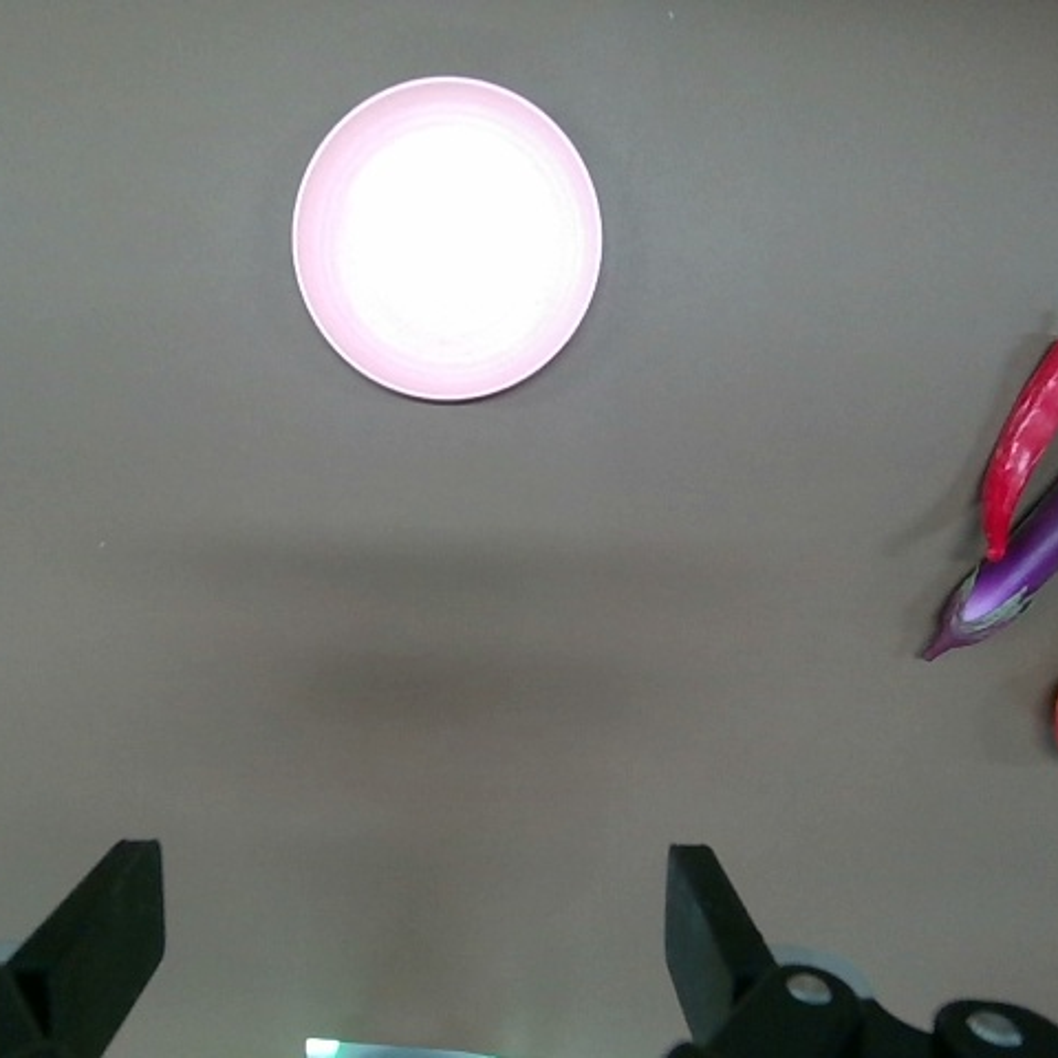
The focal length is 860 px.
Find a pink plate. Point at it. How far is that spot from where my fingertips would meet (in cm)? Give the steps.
Where the fingertips would meet: at (418, 861), depth ≈ 16.4 cm
Pink plate: at (448, 221), depth ≈ 55.2 cm
Ahead = object depth − fingertip depth = 55.2 − 16.4 = 38.8 cm
Right of the fingertips ≈ -0.5 cm
Down from the fingertips ≈ -26.8 cm
Distance = √(ahead² + right² + down²) = √(38.8² + (-0.5)² + (-26.8)²) = 47.2 cm
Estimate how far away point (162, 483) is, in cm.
60.0
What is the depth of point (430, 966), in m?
0.67
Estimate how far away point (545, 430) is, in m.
0.59
